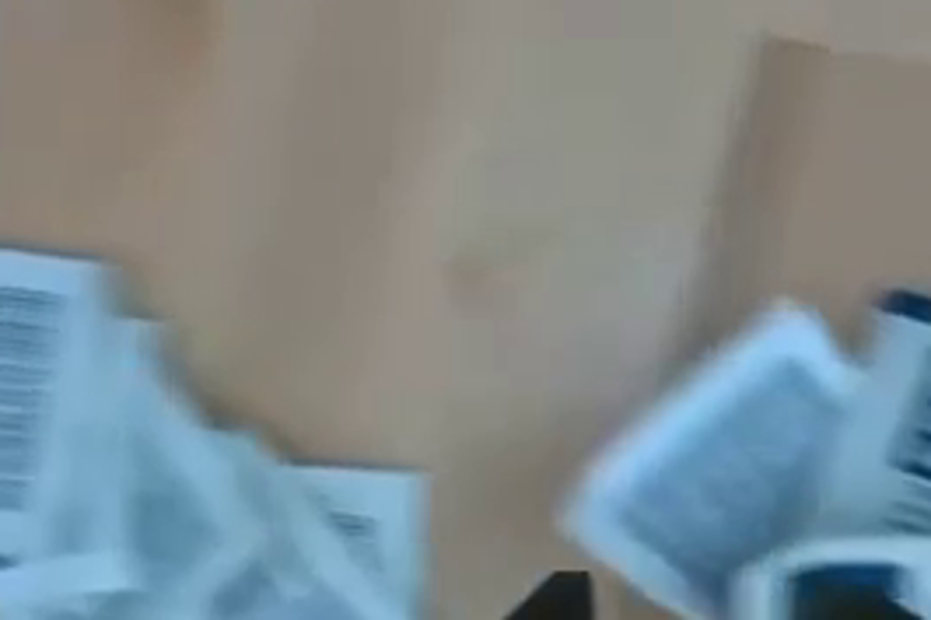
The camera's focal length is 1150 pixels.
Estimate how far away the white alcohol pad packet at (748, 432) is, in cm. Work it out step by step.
Real size ≈ 4.7 cm
Edges: (627, 575), (832, 336)
Size in pixels = √((832 − 627)² + (575 − 336)²) = 315 px
Depth = focal length × real size ÷ size in pixels = 1150 × 4.7 ÷ 315 = 17.2 cm
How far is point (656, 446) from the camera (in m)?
0.172
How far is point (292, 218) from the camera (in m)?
0.187
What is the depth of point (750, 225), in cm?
17.4
